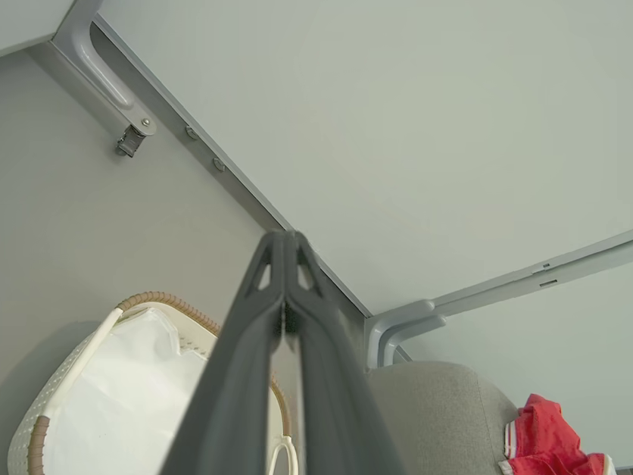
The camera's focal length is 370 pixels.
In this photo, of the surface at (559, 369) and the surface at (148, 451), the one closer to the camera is the surface at (148, 451).
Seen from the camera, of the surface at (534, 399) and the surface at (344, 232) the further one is the surface at (344, 232).
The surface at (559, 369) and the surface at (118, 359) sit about 115.3 cm from each other.
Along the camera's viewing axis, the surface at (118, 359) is 44.5 cm out.
